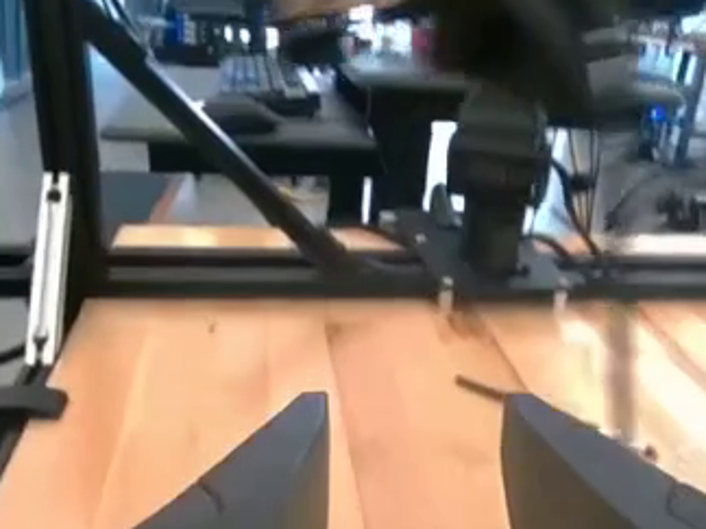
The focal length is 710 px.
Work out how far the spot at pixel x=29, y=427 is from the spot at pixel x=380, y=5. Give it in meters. Approximately 0.33m.
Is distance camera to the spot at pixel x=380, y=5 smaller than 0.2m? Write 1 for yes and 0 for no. 0
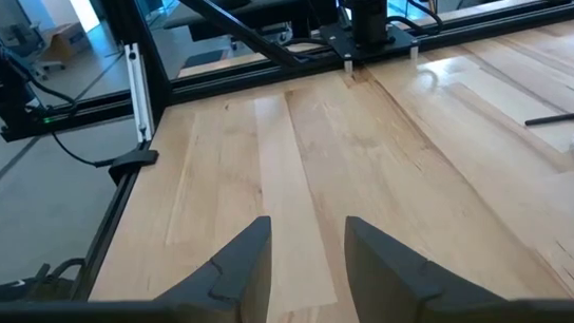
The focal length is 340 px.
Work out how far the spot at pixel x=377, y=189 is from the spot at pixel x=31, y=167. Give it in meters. Approximately 2.68m.
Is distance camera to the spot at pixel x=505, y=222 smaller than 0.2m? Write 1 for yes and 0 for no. 0
